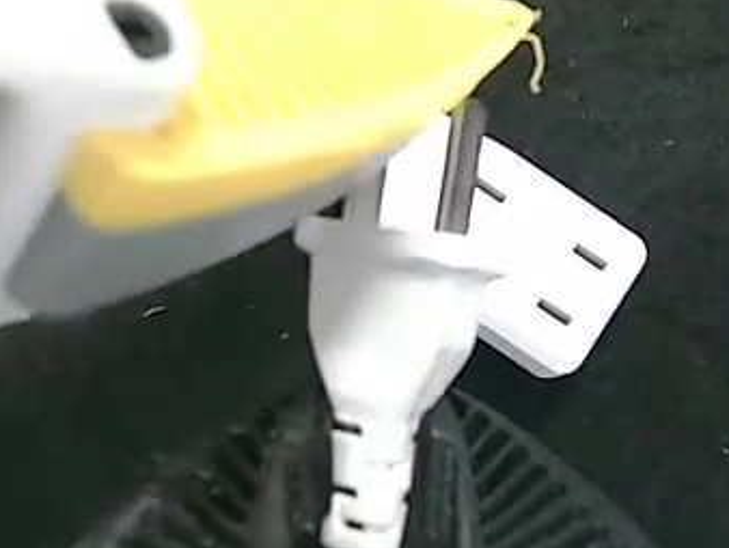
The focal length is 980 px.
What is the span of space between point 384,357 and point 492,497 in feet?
0.066

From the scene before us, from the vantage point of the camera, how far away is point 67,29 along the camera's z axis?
0.065m

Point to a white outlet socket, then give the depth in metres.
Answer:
(557,270), 0.163 metres

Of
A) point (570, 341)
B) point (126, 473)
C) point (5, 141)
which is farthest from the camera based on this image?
point (126, 473)

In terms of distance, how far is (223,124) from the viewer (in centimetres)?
7.5

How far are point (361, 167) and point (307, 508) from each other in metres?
0.046

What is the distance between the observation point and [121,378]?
0.602 feet

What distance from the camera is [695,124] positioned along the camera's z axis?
18.9 cm

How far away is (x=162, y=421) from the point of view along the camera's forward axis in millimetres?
183

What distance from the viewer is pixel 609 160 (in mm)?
188

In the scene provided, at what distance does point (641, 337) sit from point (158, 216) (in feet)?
0.433

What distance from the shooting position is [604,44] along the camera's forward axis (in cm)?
19.1

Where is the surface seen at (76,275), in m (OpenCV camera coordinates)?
(-0.023, 0.000, 0.080)

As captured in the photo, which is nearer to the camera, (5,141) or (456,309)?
(5,141)

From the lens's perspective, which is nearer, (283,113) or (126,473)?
(283,113)

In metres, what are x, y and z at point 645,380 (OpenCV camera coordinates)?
(0.054, 0.021, 0.185)

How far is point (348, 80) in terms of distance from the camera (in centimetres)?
8.3

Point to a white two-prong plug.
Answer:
(384, 339)

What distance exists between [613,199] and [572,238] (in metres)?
0.028
